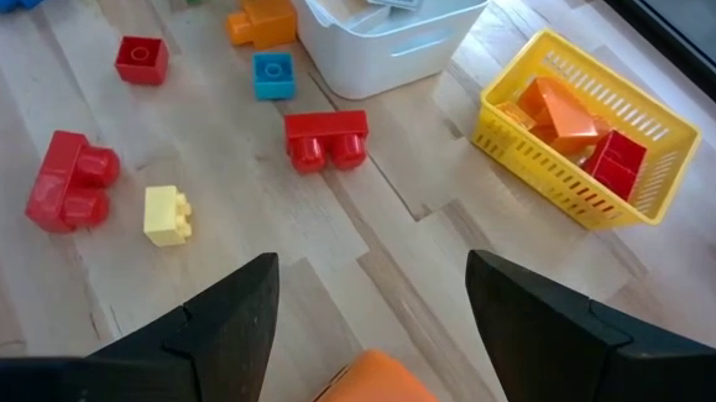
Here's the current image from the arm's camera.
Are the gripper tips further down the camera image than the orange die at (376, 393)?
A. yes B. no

B

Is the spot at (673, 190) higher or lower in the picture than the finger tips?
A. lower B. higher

B

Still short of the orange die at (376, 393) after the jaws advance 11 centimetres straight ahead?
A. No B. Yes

A

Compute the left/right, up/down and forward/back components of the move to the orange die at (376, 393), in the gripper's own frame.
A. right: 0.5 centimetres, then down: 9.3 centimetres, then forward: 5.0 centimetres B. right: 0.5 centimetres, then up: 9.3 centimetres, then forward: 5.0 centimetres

A

